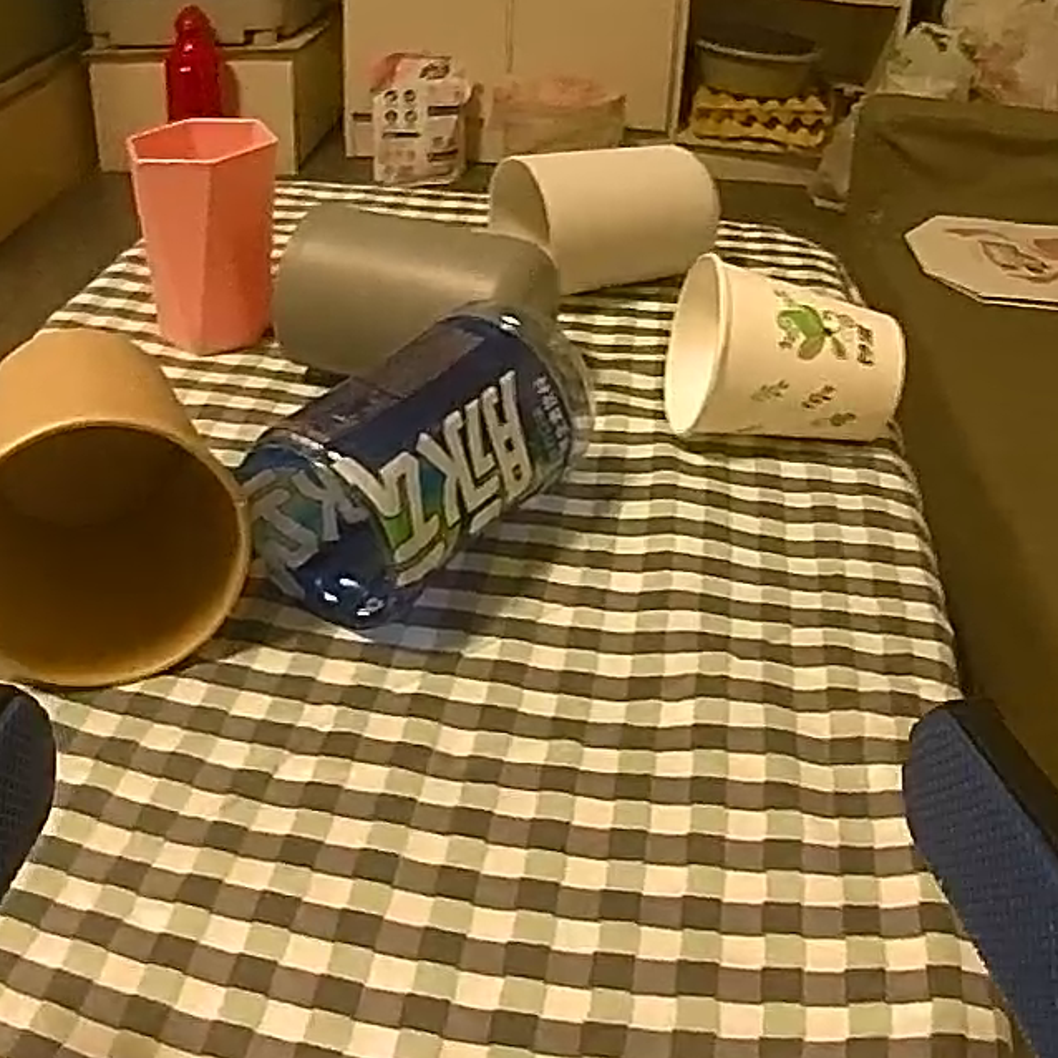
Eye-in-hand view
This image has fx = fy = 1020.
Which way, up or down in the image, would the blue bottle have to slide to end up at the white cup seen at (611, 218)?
Up.
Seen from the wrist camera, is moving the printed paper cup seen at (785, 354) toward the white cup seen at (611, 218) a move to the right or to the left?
Left.
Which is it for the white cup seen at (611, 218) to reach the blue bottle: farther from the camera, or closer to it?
Closer.
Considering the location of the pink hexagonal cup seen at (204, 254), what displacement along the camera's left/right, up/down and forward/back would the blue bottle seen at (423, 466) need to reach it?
10.3 centimetres left; 8.2 centimetres up; 13.4 centimetres forward.
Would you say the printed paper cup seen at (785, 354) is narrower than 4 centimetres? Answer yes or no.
No.
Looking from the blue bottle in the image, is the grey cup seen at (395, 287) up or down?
Up.
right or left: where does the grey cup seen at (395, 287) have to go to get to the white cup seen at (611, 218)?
Right.
